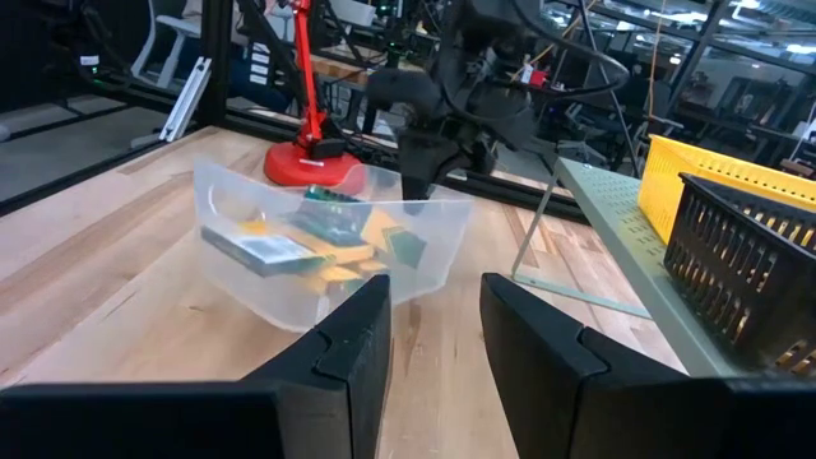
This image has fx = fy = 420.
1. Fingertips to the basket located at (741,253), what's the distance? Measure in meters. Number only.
0.143
